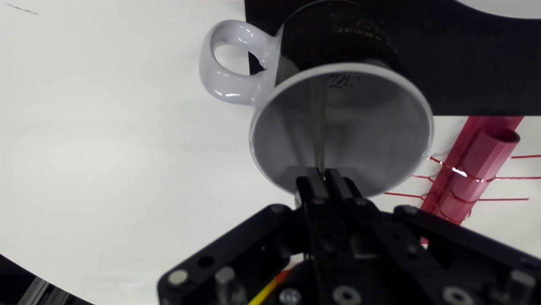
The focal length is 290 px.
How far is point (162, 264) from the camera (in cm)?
44.9
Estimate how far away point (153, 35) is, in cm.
21.5
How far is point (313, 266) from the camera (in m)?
0.08
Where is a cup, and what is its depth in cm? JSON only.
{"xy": [335, 71], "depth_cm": 12.1}
